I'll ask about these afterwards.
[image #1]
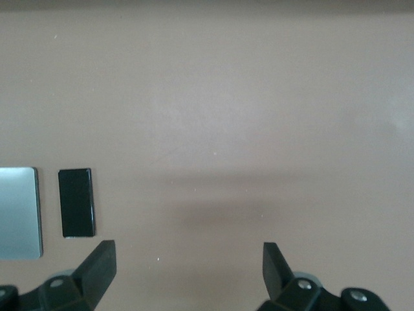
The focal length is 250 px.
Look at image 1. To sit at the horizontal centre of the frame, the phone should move right.
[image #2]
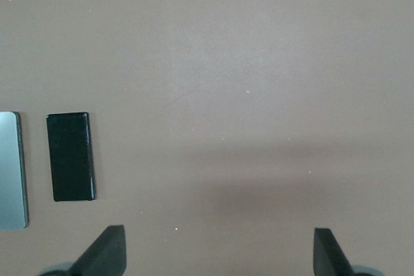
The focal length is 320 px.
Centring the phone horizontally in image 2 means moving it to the right.
